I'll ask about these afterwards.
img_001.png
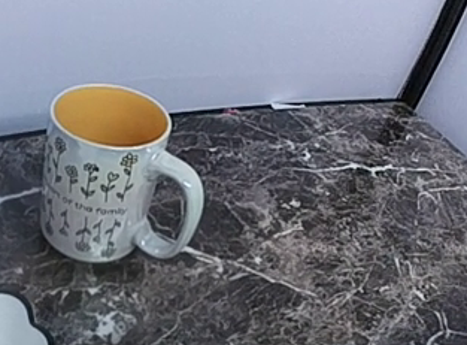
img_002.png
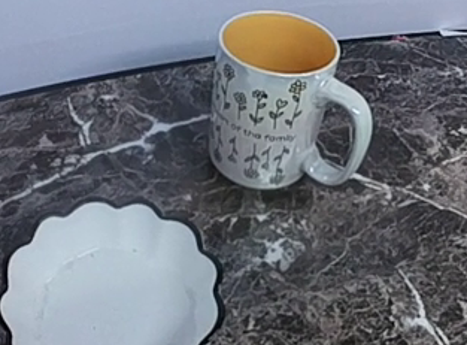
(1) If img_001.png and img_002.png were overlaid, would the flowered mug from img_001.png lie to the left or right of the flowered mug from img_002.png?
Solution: Left
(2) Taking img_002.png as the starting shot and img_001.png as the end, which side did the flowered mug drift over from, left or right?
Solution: Right
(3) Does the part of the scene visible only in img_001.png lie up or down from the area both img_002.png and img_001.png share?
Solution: Up
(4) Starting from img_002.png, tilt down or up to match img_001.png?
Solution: Up
